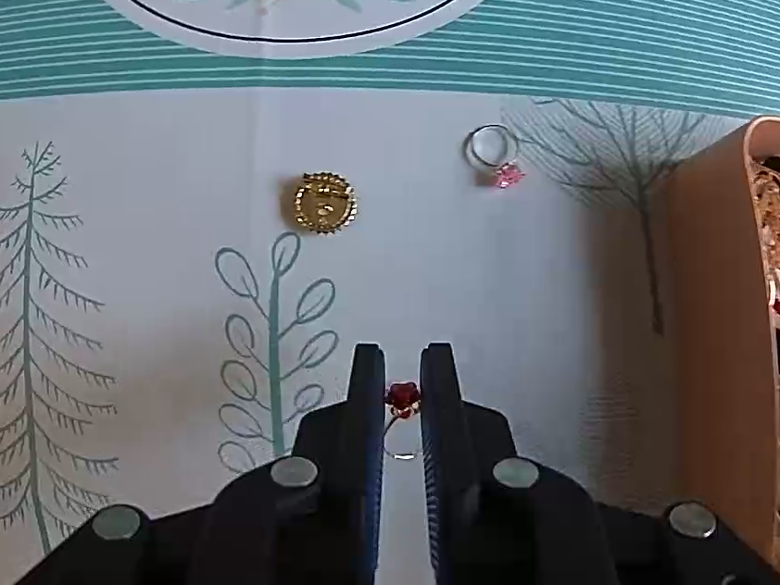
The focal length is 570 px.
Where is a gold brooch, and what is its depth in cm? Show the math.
Location: (325, 205)
Edges: (294, 203), (356, 203)
Size in the image = 356 - 294 = 62 px
Actual size ≈ 1.9 cm
Depth = focal length · actual size / size in the image = 570 · 1.9 / 62 = 17.5 cm
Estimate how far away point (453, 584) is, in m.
0.070
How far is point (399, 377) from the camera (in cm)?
17.0
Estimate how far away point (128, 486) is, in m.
0.152
